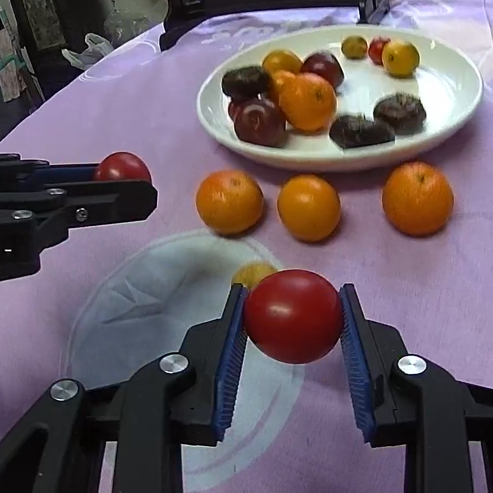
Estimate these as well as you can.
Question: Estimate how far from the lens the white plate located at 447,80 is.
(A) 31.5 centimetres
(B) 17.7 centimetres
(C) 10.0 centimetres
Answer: (A)

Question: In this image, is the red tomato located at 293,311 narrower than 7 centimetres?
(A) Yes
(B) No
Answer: (A)

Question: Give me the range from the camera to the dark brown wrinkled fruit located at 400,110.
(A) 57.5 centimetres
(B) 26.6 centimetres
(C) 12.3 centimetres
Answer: (B)

